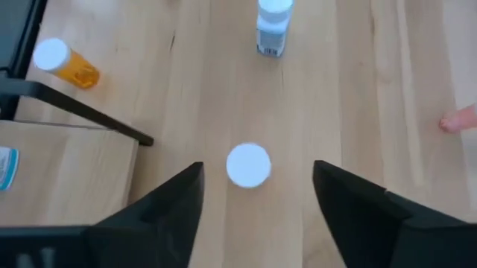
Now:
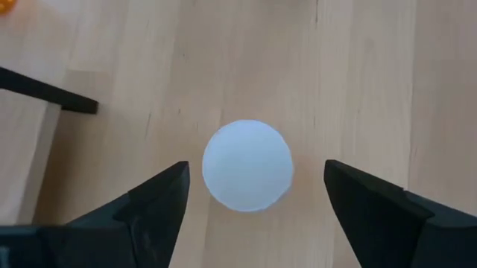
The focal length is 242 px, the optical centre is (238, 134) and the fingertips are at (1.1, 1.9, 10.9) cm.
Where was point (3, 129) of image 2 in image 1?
[110, 156]
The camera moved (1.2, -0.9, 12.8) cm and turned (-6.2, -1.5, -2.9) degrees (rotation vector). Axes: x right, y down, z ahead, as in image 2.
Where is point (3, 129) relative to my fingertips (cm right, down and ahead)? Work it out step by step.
In image 1: (110, 156)
Lens distortion: small
With the camera's turn undone = (110, 156) rotated by (6.2, 1.5, 2.9) degrees = (118, 123)
Disparity in x = 118 - 3 = 115 px
Pixels from centre = 118 - 238 = -120 px
Depth = (focal length × move right - pixels from centre × move ahead) / disparity = (242 × 1.2 - (-120) × 12.8) / 115 = (290.4 - (-1536)) / 115 = 1826.4 / 115 = 15.9 cm
Right of the camera ≈ -15.7 cm
Down from the camera ≈ -0.3 cm
Offset = (right, down, depth) - fingertips = (-15.7, -0.3, 15.9) - (1.1, 1.9, 10.9) = (-16.8, -2.2, 5.0) cm
Between the fingers? no
